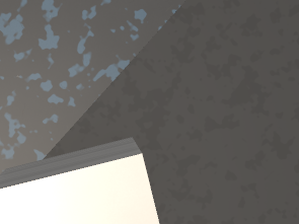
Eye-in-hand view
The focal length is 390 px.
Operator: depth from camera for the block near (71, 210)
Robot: 17.7 centimeters
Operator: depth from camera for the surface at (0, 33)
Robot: 21.8 centimeters
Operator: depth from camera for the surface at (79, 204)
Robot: 17.7 centimeters
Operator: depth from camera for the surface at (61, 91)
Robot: 22.5 centimeters
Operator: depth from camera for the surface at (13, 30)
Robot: 21.9 centimeters
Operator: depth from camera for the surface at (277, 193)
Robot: 24.5 centimeters
